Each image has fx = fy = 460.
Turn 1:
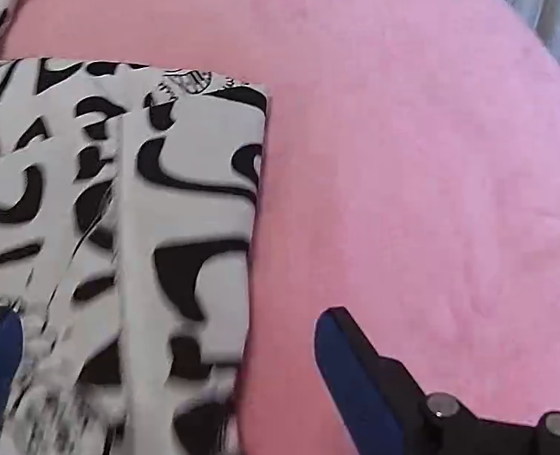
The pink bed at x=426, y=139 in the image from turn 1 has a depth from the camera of 27 cm.
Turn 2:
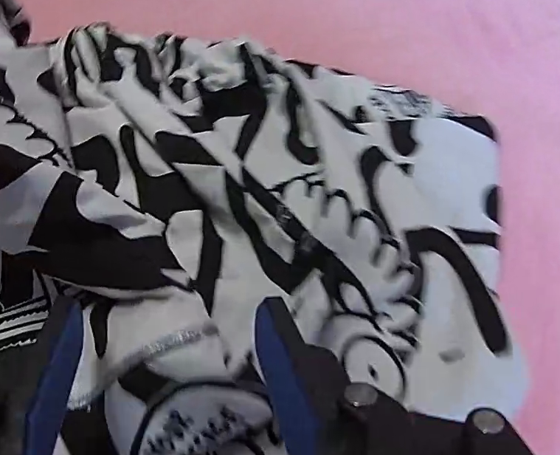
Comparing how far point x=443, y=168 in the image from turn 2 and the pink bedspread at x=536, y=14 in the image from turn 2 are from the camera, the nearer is point x=443, y=168 in the image from turn 2.
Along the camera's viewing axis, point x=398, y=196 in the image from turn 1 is 25 cm out.
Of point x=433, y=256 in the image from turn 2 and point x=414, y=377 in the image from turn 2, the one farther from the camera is point x=433, y=256 in the image from turn 2.
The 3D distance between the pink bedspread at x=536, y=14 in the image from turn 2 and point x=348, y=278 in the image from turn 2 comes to 30 cm.
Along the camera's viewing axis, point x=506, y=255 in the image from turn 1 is 23 cm out.
